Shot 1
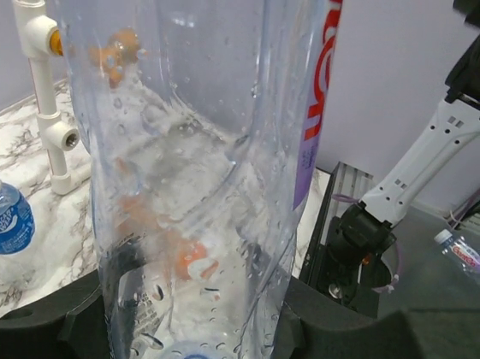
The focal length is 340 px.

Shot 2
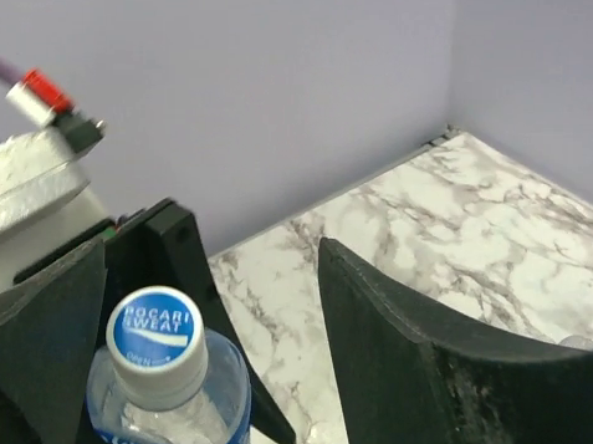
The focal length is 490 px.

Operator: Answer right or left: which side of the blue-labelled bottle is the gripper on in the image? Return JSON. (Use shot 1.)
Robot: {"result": "right"}
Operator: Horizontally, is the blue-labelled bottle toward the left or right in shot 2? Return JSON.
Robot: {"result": "left"}
